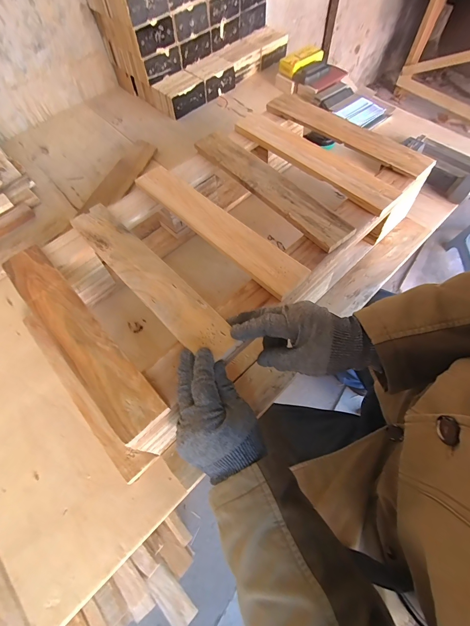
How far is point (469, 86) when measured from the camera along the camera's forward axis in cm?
168.3

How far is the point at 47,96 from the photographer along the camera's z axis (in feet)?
2.608

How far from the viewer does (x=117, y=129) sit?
0.803 metres

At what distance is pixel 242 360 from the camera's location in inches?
18.83

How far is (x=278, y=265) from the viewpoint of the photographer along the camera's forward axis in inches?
16.51

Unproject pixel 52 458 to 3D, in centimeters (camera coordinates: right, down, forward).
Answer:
(-26.6, 21.3, 42.8)

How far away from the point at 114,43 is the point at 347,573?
1.145 m

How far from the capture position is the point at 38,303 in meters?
0.403

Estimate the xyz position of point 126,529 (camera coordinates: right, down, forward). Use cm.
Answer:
(-14.2, 28.4, 38.5)

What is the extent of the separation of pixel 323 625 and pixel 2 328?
0.622m

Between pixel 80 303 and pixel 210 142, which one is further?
pixel 210 142

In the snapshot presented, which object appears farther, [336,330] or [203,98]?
[203,98]

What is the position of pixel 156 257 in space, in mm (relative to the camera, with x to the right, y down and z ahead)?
(-115, -81, 432)

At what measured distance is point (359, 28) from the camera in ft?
4.411

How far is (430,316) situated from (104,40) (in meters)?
1.043

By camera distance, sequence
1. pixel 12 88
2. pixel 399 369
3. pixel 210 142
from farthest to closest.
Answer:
pixel 12 88 > pixel 210 142 > pixel 399 369

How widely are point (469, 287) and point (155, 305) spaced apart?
0.365m

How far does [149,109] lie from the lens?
842 millimetres

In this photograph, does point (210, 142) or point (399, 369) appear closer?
point (399, 369)

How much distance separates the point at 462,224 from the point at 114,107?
1480 mm

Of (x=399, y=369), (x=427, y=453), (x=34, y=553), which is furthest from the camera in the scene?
(x=34, y=553)

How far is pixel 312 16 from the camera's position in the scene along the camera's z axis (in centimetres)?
115.2

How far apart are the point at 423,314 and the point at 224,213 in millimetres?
317
